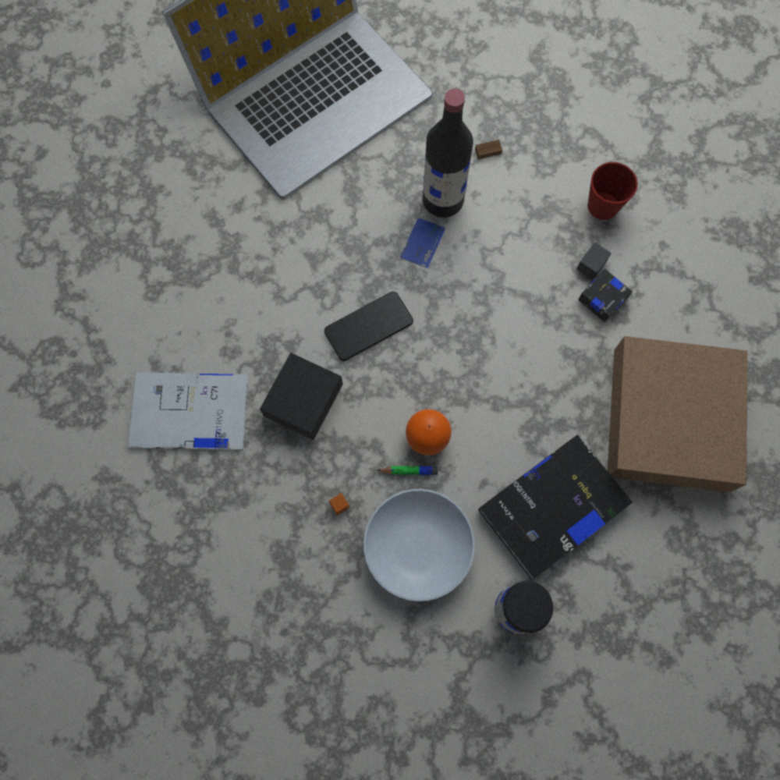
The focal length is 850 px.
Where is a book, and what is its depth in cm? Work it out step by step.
Pixel: (189, 411)
Endpoints: (132, 410), (245, 412)
Size in pixels = sqrt((245 - 132)**2 + (412 - 410)**2) = 113 px
Physical size ~ 18.9 cm
Depth = focal length * physical size / size in pixels = 850 * 18.9 / 113 = 142.2 cm
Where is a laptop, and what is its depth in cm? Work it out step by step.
Pixel: (293, 81)
Endpoints: (209, 115), (358, 12)
Size in pixels = sqrt((358 - 209)**2 + (115 - 12)**2) = 181 px
Physical size ~ 35.4 cm
Depth = focal length * physical size / size in pixels = 850 * 35.4 / 181 = 166.2 cm
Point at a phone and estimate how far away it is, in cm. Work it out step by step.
Pixel: (368, 326)
Endpoints: (332, 345), (405, 306)
Size in pixels = sqrt((405 - 332)**2 + (345 - 306)**2) = 83 px
Physical size ~ 14.5 cm
Depth = focal length * physical size / size in pixels = 850 * 14.5 / 83 = 148.5 cm
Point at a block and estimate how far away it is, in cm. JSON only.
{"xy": [488, 149], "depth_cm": 156.2}
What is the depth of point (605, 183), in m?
1.525
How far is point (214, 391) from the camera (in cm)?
143.9
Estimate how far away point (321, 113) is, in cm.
158.7
